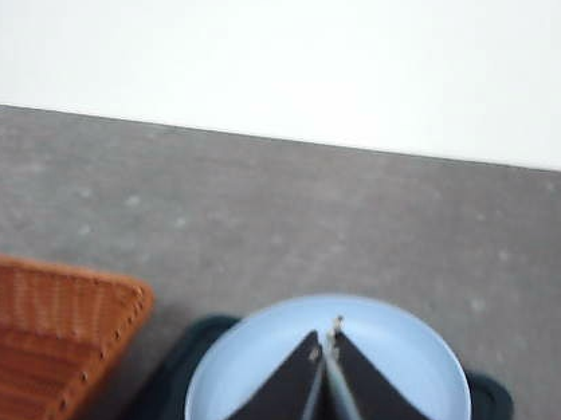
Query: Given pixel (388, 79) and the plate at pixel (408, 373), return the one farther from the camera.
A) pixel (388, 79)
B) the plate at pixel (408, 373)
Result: A) pixel (388, 79)
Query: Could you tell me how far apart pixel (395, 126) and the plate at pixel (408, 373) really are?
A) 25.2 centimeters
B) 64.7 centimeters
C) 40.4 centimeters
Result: C) 40.4 centimeters
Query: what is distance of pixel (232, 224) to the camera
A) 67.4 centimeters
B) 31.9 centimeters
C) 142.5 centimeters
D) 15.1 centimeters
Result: A) 67.4 centimeters
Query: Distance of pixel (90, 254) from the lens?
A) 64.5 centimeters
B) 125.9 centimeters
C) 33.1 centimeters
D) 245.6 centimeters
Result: A) 64.5 centimeters
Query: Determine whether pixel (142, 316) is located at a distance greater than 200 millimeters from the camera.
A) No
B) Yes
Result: B) Yes
